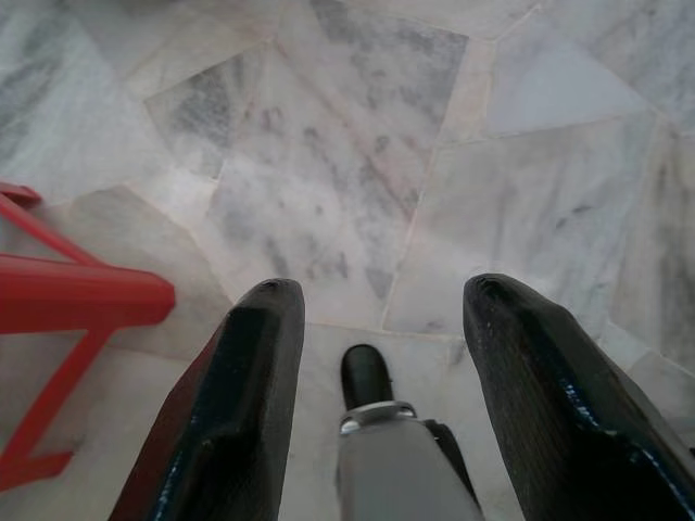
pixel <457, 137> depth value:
719 millimeters
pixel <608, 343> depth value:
670 millimeters
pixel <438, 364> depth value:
665 millimeters
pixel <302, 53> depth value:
752 millimeters
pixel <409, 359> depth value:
668 millimeters
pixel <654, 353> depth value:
667 millimeters
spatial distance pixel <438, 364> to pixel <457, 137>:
362 millimeters
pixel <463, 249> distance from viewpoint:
691 millimeters
